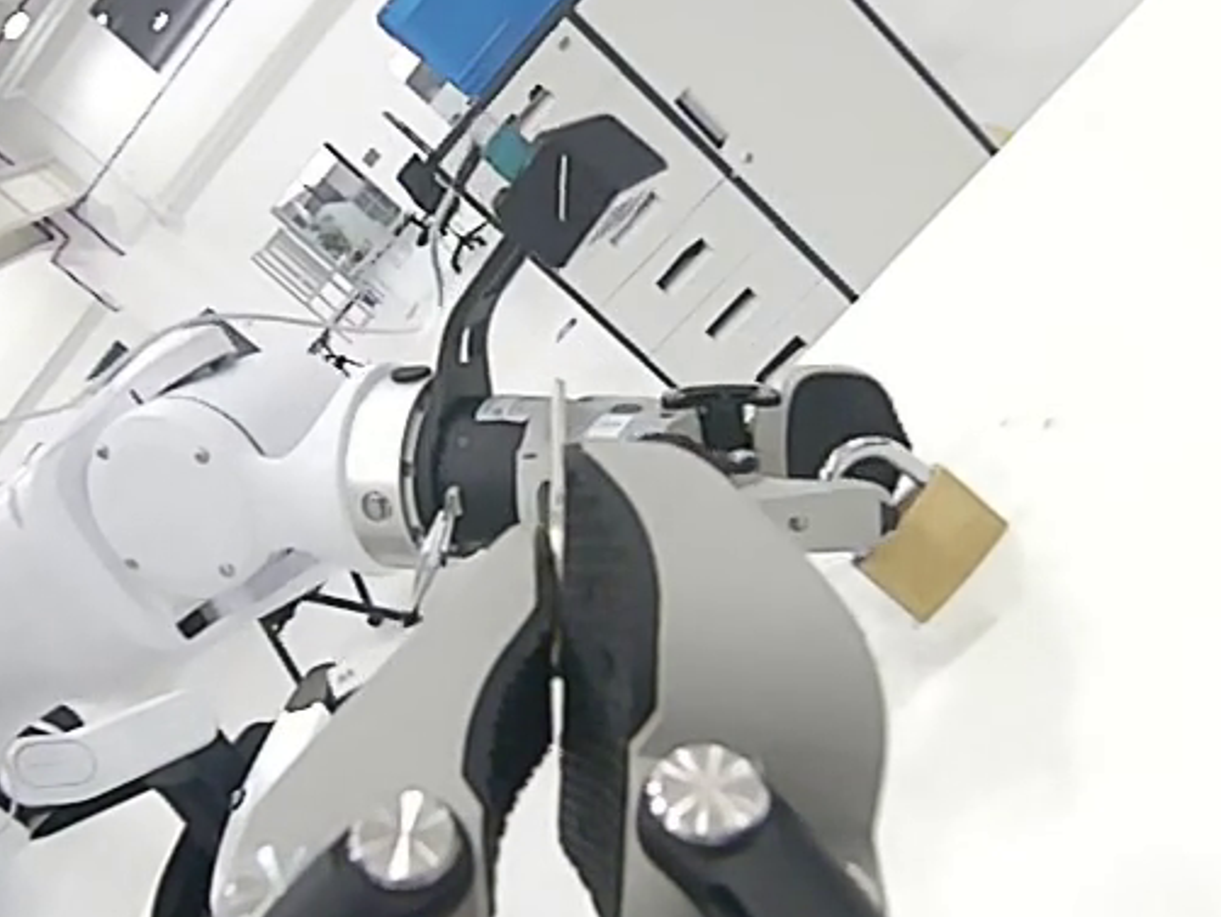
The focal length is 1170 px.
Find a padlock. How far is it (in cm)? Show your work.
Location: (937, 546)
Edge pixels: (890, 600), (977, 494)
Span in the image = √((977 - 890)² + (600 - 494)²) = 137 px
Physical span ≈ 4.5 cm
Distance = focal length · physical span / span in the image = 1170 · 4.5 / 137 = 38.4 cm
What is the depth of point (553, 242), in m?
0.367
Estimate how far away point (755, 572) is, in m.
0.104
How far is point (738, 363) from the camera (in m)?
2.283
